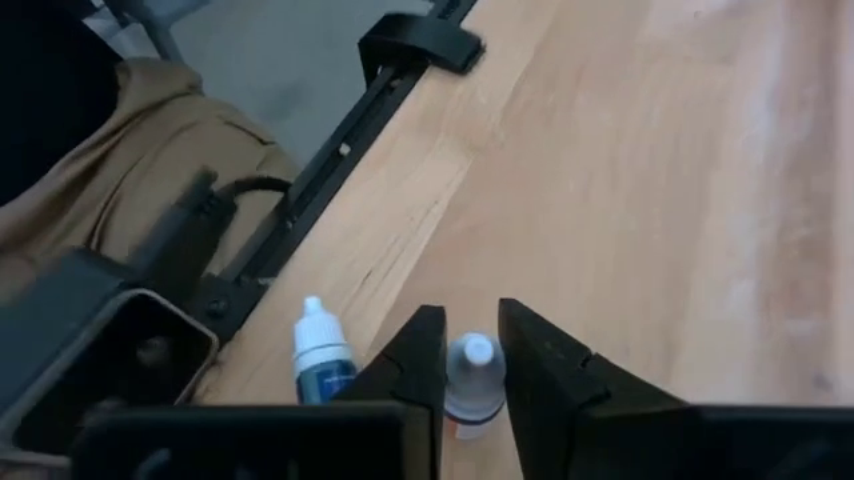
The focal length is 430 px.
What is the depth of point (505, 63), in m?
0.214
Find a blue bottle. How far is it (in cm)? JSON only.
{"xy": [320, 363], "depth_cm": 12.5}
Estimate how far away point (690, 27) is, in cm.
22.4
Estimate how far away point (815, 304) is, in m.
0.146
